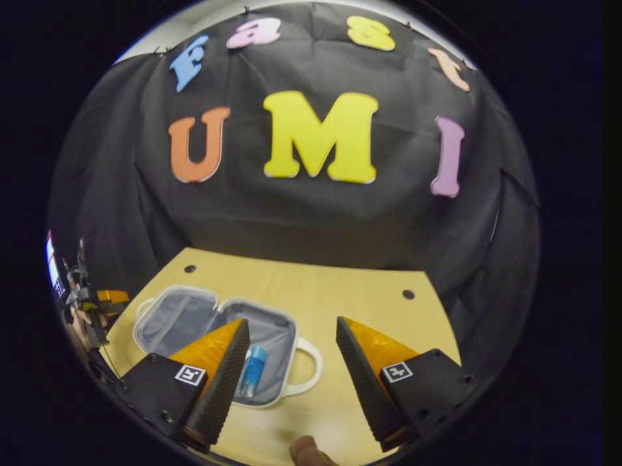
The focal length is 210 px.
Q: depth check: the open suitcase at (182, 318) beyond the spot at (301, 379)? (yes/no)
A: Yes
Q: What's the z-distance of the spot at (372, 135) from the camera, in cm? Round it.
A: 56 centimetres
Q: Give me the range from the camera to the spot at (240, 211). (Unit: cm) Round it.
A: 72 centimetres
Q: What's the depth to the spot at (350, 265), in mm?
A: 795 millimetres
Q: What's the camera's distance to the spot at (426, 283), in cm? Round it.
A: 71 centimetres
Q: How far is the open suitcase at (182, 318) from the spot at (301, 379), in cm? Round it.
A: 35 centimetres
